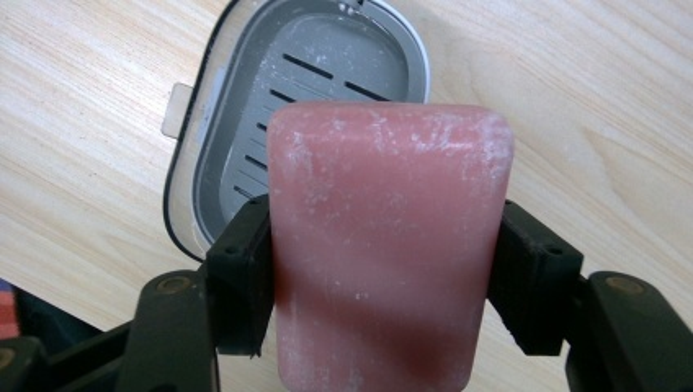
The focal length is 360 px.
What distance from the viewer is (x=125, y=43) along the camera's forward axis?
18.7 centimetres

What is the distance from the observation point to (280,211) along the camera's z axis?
0.077 metres

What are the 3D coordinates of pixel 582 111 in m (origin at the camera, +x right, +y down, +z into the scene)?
(0.120, -0.043, 0.179)

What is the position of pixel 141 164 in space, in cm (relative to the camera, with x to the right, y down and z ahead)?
(-11.7, -1.8, 20.3)

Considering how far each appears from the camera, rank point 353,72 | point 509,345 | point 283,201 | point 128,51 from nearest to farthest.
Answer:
point 283,201 < point 353,72 < point 128,51 < point 509,345

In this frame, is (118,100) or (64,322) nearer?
(118,100)

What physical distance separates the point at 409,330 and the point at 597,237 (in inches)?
6.65

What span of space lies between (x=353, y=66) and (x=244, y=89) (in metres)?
0.051

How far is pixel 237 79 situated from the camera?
0.157m

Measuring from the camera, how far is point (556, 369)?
21.7cm

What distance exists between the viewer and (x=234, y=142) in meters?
0.170

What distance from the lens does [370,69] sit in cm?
16.0

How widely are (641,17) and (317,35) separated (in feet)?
0.501

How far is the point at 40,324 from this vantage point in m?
0.274

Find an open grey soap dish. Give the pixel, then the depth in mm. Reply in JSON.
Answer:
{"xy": [245, 123], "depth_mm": 168}

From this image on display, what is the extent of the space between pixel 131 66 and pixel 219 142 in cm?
7.6

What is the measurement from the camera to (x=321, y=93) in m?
0.162

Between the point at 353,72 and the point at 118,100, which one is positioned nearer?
the point at 353,72
